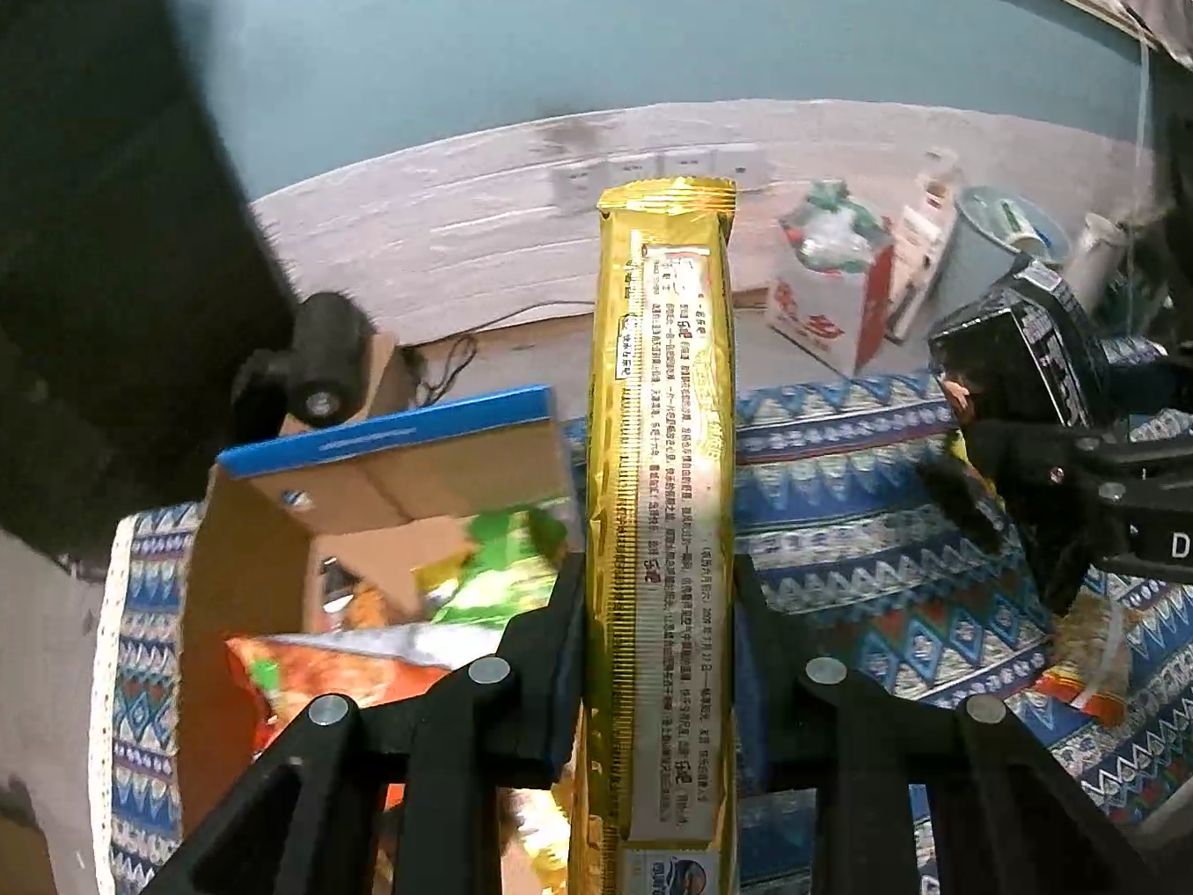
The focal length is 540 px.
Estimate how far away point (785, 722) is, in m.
0.07
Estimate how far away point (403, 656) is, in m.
0.19
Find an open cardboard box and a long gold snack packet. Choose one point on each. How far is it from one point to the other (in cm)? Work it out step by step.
Open cardboard box: pixel (252, 540), depth ≈ 27.3 cm
Long gold snack packet: pixel (665, 452), depth ≈ 10.9 cm
Gap in the image plane ≈ 26.9 cm
Depth gap = 27.3 − 10.9 = 16.4 cm
Total distance = √(gap in the image plane² + depth gap²) = √(26.9² + 16.4²) = 31.5 cm
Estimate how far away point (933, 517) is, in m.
0.35
